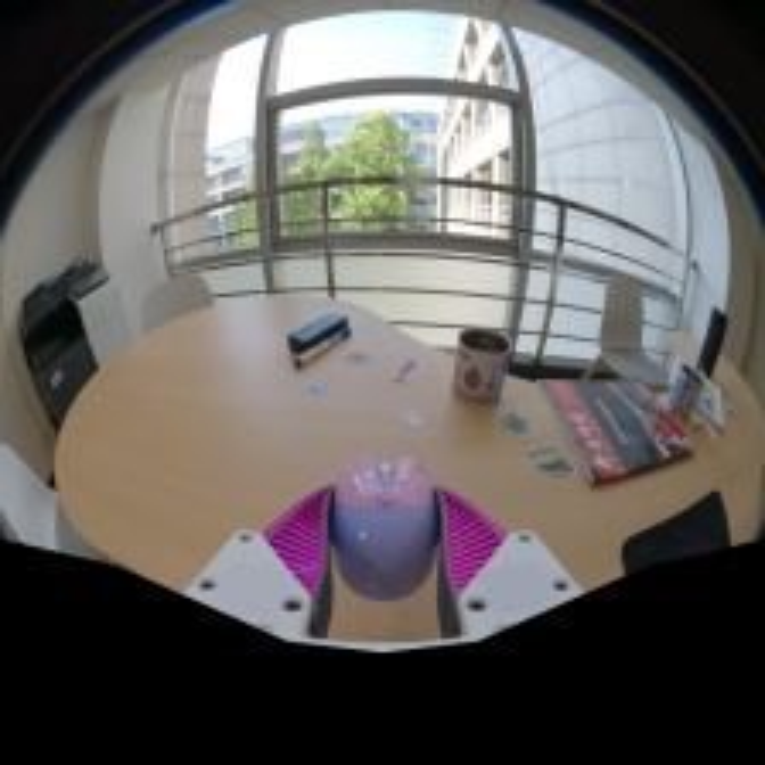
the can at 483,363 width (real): 6.7 centimetres
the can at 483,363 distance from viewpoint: 35.5 centimetres
